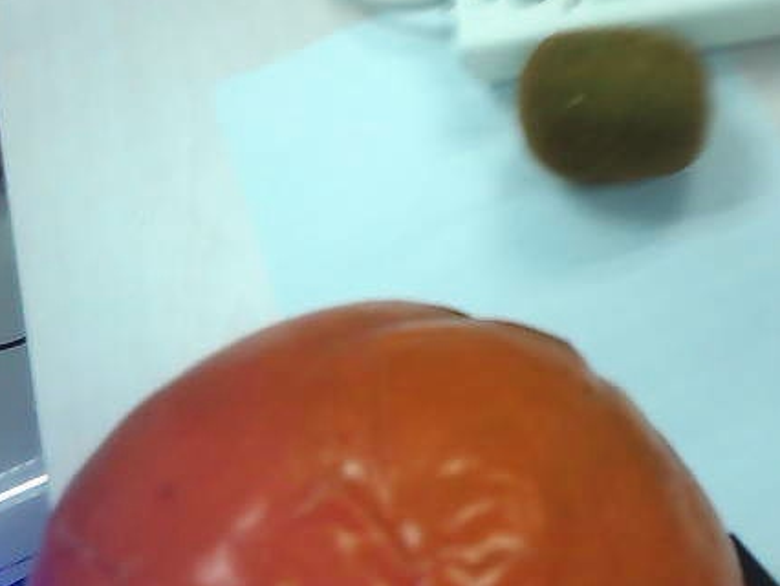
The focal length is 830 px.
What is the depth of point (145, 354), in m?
0.34
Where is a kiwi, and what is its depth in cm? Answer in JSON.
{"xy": [612, 97], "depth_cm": 28.6}
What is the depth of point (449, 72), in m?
0.36
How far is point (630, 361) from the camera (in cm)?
29.8
